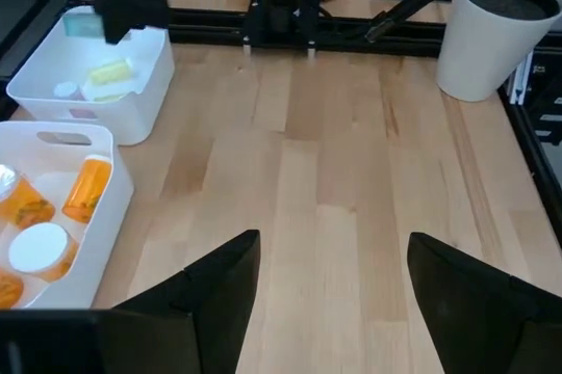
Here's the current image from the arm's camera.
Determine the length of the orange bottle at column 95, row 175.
0.074m

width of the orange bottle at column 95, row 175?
0.031m

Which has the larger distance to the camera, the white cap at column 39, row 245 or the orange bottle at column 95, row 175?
the orange bottle

